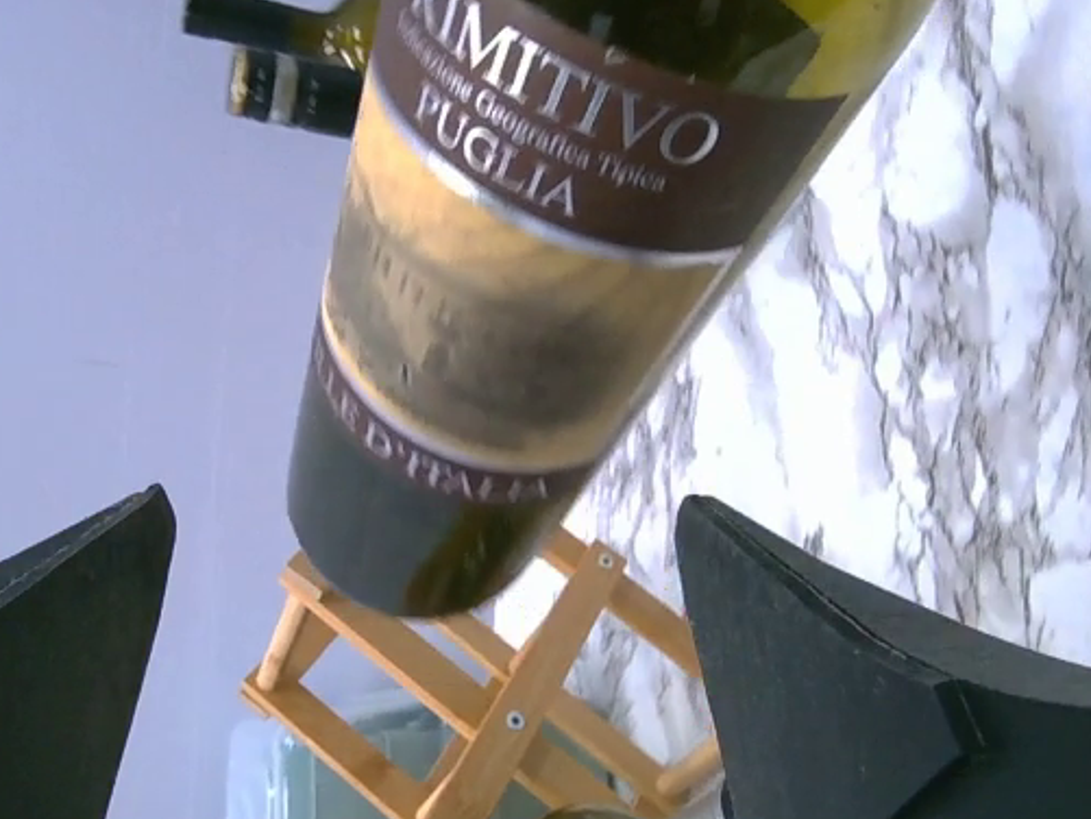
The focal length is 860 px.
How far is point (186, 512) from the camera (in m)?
0.632
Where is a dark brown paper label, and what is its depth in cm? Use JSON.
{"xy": [608, 153], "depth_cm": 11.0}
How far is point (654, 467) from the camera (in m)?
0.530
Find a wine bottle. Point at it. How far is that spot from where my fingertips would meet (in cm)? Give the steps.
Where the fingertips would meet: at (423, 517), depth ≈ 14.9 cm
Wine bottle: at (277, 88), depth ≈ 34.5 cm
Forward = object depth − fingertip depth = 34.5 − 14.9 = 19.6 cm
Right of the fingertips ≈ -6.8 cm
Down from the fingertips ≈ -14.9 cm
Distance = √(forward² + right² + down²) = √(19.6² + (-6.8)² + (-14.9)²) = 25.5 cm
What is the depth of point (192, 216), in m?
0.629
